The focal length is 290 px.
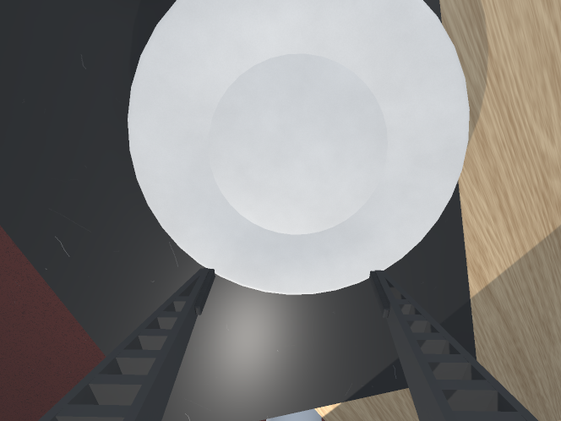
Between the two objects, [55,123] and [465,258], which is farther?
[465,258]

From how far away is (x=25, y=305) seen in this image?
3.951ft

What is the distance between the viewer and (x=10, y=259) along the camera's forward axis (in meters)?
1.121

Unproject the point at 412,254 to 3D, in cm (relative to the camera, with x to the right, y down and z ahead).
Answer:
(13.0, 4.3, 27.7)

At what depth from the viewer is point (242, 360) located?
33.7 centimetres

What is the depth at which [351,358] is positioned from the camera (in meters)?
0.332

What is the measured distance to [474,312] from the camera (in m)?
0.304

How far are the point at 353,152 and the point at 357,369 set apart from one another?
10.22 inches

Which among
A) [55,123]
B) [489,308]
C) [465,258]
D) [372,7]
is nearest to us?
[372,7]

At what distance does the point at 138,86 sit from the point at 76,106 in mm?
67

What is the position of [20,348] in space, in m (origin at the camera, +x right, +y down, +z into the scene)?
(-1.139, 0.607, 1.298)

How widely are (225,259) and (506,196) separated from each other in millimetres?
260

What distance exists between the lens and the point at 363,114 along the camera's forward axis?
0.740 ft

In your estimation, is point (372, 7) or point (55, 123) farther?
point (55, 123)

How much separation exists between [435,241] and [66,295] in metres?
0.377

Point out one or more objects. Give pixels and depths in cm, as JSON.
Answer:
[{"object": "plate", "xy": [298, 130], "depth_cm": 23.2}]

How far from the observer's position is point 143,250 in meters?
0.283

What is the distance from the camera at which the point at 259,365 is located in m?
0.340
